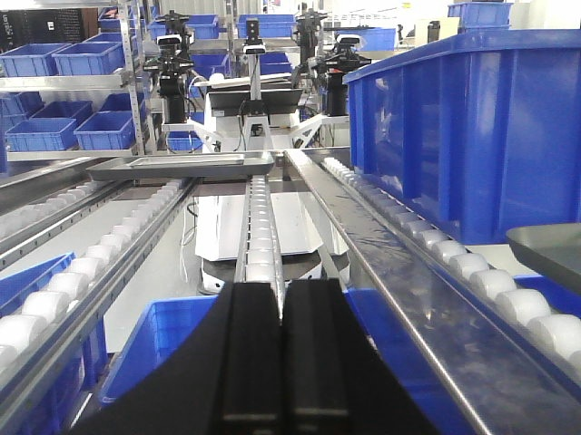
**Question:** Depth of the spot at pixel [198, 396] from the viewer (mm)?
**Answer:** About 72 mm.

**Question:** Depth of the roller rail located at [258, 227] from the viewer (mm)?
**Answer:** About 474 mm.

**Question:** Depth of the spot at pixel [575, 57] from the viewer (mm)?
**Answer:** About 334 mm.

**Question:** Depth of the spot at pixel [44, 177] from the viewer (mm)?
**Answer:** About 816 mm.

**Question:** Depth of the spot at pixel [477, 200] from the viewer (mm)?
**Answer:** About 365 mm.

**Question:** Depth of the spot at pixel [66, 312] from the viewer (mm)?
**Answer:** About 322 mm.

